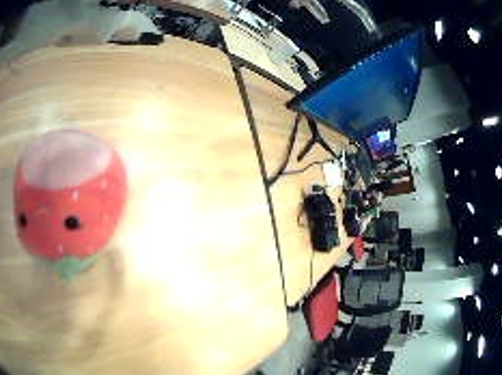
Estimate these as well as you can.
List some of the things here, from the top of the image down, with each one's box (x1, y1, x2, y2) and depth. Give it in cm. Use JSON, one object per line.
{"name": "black electronic device", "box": [304, 185, 338, 252], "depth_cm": 45.8}
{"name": "red chair", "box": [351, 237, 364, 261], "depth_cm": 161.1}
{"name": "red chair", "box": [304, 272, 340, 343], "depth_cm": 90.8}

